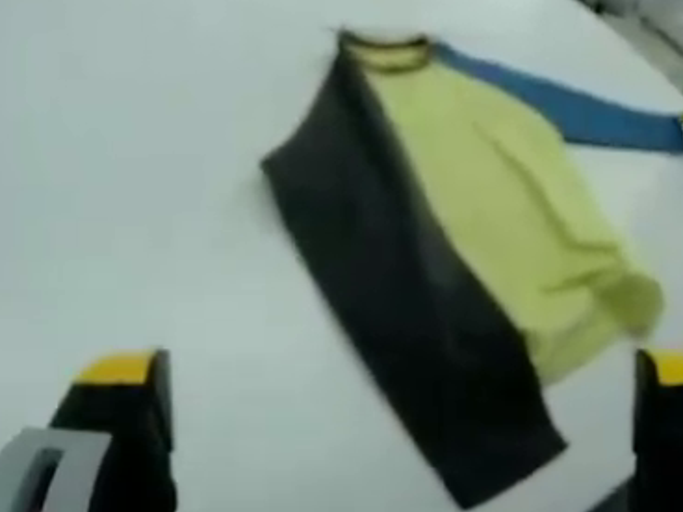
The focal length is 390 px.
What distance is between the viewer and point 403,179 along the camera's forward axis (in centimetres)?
31.5

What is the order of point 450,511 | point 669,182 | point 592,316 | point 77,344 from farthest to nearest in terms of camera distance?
point 669,182 > point 592,316 > point 77,344 > point 450,511

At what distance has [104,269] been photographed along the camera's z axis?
25.9 centimetres

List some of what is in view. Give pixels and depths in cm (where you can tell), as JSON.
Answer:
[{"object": "blue sleeve", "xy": [568, 101], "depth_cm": 44.3}, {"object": "dark panel", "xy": [405, 294], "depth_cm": 26.3}, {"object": "white round table", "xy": [32, 164]}]

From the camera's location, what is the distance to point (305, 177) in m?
0.298

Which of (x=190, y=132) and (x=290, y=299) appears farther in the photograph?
(x=190, y=132)

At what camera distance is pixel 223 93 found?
369mm

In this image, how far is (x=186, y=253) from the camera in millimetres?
277

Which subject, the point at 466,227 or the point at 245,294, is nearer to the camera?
the point at 245,294

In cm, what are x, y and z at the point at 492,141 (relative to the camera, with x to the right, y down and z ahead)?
(15.2, -11.3, 36.6)

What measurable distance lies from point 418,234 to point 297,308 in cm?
10.2

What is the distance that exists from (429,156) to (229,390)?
0.260 metres

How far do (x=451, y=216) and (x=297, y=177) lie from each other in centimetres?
12.9

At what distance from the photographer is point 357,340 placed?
0.254 meters

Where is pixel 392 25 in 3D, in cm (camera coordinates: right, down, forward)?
(6.5, -32.4, 48.5)

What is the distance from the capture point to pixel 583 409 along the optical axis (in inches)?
9.45

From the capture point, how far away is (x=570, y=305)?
26.7cm

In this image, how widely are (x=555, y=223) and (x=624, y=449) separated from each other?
0.209m
